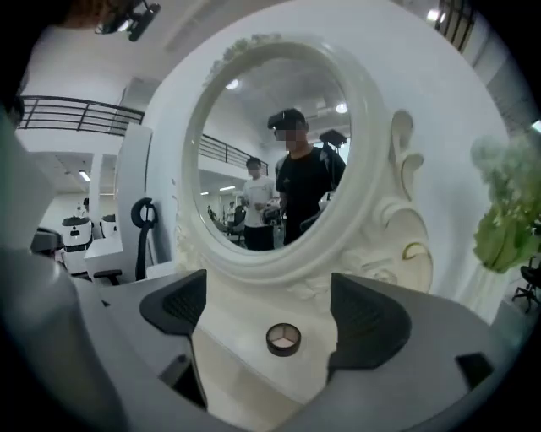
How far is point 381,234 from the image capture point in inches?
4.83

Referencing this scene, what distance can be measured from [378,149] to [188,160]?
0.475m

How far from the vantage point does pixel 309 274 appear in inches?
6.74

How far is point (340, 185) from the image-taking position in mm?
143

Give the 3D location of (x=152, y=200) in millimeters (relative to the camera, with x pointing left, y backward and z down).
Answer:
(701, -606, -86)

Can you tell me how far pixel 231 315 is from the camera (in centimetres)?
19.6

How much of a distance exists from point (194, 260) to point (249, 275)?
0.226 m

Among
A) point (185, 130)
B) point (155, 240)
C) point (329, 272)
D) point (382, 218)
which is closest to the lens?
point (382, 218)

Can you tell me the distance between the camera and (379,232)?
12.4 cm

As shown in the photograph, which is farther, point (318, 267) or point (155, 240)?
point (155, 240)

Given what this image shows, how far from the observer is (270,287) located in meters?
0.209

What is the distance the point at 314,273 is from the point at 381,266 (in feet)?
0.291

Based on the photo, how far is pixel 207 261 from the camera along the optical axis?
28.5 centimetres

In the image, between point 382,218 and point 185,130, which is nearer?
point 382,218

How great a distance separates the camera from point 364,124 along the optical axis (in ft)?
0.396

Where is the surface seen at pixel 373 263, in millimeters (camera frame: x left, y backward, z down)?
(-126, -125, 60)

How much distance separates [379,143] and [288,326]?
0.954 feet

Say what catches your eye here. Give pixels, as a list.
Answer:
- compact [283, 338]
